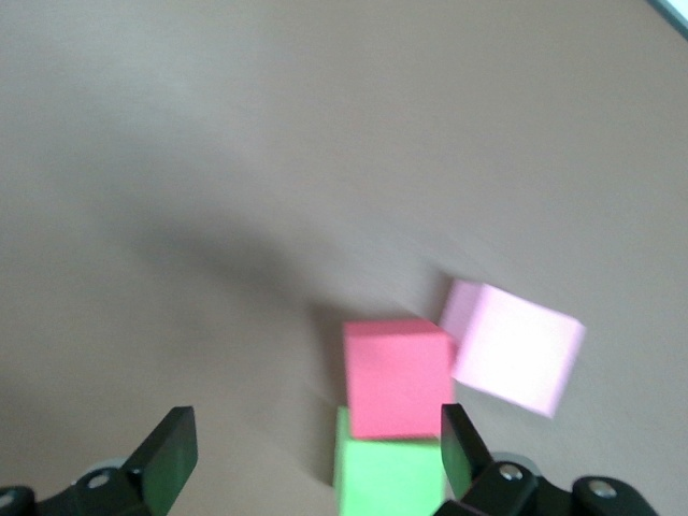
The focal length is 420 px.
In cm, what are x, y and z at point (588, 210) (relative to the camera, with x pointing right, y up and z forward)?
(18.0, 3.7, 30.7)

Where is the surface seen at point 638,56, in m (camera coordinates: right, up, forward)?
(0.219, 0.153, 0.310)

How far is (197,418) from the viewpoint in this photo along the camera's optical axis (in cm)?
29.2

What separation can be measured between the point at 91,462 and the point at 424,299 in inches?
10.26

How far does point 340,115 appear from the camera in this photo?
0.301 m

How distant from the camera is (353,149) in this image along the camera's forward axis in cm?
30.1

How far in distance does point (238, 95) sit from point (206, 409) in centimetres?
22.5

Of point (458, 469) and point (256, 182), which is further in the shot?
point (256, 182)

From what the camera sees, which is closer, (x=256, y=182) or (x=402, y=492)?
(x=402, y=492)

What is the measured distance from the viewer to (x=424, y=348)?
24.6 centimetres

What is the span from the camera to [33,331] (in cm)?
28.8

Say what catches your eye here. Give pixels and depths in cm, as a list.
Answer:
- green cube (389, 474): 23.5 cm

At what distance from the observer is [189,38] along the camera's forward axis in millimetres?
297

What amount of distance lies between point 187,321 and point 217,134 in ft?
0.442

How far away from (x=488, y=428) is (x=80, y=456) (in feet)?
0.954

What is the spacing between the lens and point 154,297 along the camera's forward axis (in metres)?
0.292

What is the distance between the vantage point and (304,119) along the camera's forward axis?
0.983 ft

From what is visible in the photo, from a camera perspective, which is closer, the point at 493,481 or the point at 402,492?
the point at 493,481
